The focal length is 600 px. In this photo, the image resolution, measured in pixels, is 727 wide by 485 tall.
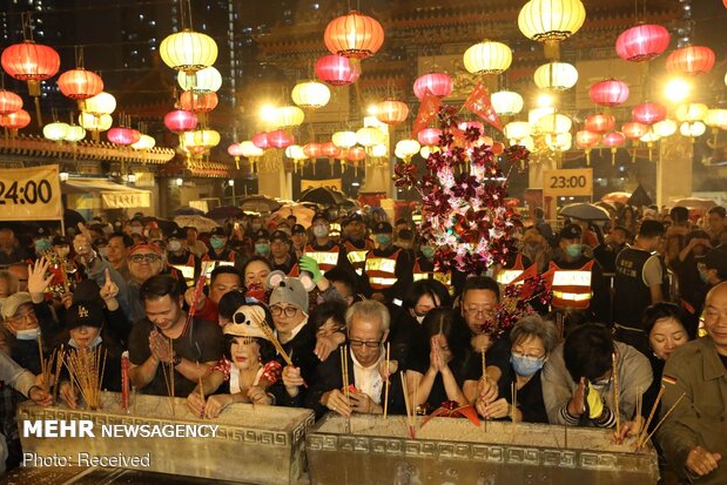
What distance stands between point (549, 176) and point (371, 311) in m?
9.86

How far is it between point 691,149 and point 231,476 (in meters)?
18.2

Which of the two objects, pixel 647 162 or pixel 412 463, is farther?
pixel 647 162

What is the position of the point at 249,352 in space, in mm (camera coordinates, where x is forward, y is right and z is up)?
(3140, -599, -580)

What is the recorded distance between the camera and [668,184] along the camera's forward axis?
699 inches

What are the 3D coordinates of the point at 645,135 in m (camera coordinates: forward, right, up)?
(16.04, 7.56, 2.87)

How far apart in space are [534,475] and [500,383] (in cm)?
103

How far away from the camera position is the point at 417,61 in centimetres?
1967

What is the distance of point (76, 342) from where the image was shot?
11.4 feet

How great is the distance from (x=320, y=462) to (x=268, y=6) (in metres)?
77.1

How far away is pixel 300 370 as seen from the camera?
3.26 metres

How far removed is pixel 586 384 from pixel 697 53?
33.7ft

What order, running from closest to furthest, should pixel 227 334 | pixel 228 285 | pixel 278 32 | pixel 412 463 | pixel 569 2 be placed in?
1. pixel 412 463
2. pixel 227 334
3. pixel 228 285
4. pixel 569 2
5. pixel 278 32

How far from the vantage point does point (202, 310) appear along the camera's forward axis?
4.40 m

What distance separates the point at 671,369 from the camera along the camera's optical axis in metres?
2.76

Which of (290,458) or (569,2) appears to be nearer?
(290,458)

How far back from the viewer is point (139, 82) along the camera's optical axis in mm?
22179

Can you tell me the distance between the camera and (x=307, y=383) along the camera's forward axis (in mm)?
3304

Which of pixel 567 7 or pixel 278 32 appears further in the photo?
pixel 278 32

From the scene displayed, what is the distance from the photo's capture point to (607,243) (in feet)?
27.6

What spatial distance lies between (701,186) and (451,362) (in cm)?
2870

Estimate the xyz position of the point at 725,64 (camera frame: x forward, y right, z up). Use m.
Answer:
(18.23, 11.02, 5.44)

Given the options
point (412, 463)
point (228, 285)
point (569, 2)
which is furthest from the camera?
point (569, 2)
